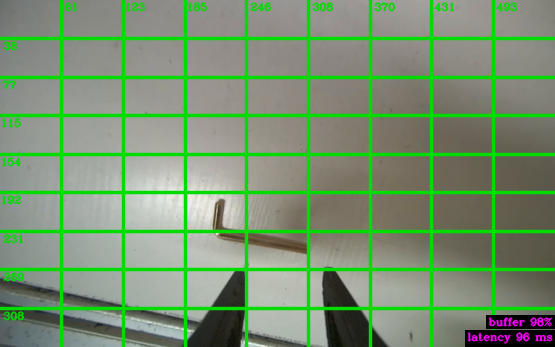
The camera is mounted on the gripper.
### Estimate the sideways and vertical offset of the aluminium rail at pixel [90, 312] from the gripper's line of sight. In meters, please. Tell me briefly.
Roughly 0.136 m left and 0.059 m down.

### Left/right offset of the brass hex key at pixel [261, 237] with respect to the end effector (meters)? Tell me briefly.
Best guess: 0.014 m left.

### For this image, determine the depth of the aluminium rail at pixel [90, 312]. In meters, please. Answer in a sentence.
I'd say 0.138 m.

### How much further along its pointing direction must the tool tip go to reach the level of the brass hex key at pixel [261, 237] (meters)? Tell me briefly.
Around 0.041 m to go.

